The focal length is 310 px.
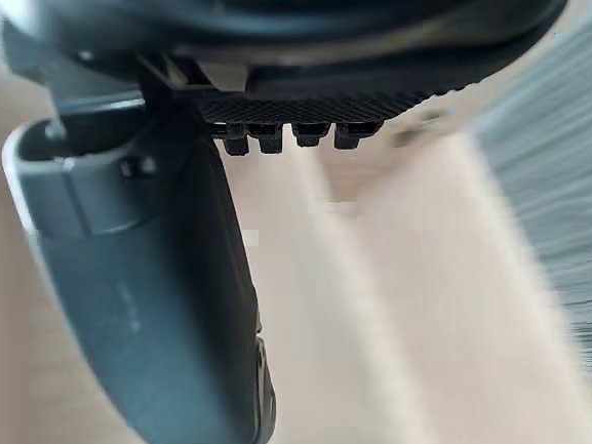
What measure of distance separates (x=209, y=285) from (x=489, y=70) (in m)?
0.070

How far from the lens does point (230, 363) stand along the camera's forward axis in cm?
6.9

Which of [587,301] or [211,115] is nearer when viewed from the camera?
[211,115]

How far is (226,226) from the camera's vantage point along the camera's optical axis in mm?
67

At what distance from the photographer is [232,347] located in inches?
2.72

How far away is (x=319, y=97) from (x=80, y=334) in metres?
0.065

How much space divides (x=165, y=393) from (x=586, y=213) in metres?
0.711

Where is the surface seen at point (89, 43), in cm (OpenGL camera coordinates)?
(-3.0, 2.6, -4.5)

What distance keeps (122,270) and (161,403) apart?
3.3 centimetres

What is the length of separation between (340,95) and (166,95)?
0.111 feet

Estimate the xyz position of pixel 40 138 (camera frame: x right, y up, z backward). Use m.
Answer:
(-0.039, 0.013, -0.047)

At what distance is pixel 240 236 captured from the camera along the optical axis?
78 millimetres

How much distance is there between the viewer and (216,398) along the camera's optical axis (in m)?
0.069

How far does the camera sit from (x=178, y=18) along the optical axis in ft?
0.142

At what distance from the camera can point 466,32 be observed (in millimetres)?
48

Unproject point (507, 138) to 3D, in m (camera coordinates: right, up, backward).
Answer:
(0.434, 0.171, -0.635)

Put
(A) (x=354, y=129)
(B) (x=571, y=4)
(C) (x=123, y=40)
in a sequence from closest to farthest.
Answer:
1. (C) (x=123, y=40)
2. (A) (x=354, y=129)
3. (B) (x=571, y=4)

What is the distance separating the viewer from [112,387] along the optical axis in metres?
0.063

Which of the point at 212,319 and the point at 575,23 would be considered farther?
the point at 575,23

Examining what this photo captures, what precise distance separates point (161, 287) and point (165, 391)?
0.082 feet

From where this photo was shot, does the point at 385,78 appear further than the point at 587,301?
No

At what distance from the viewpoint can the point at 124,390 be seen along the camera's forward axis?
0.208ft

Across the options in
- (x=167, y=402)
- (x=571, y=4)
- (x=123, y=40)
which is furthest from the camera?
(x=571, y=4)
